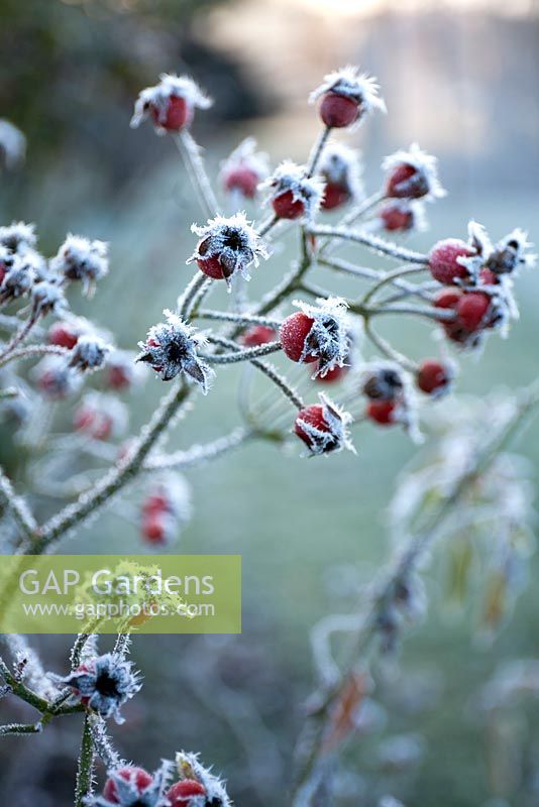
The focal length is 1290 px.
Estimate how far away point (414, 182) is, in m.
0.367
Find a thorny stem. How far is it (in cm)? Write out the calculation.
Pixel: (114, 474)
Opposite edges: (37, 553), (189, 387)
Span in the image = sqrt((189 - 37)**2 + (553 - 387)**2) = 225 px
Physical span ~ 6.1 cm
Distance from the camera = focal length * physical span / span in the image = 1290 * 6.1 / 225 = 35.0 cm
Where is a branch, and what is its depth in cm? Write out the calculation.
Pixel: (371, 243)
Opposite edges: (310, 227), (428, 260)
Span in the image = sqrt((428 - 310)**2 + (260 - 227)**2) = 123 px
Physical span ~ 3.2 cm
Distance from the camera = focal length * physical span / span in the image = 1290 * 3.2 / 123 = 33.6 cm
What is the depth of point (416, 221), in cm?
39.7
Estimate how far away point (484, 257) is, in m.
0.339
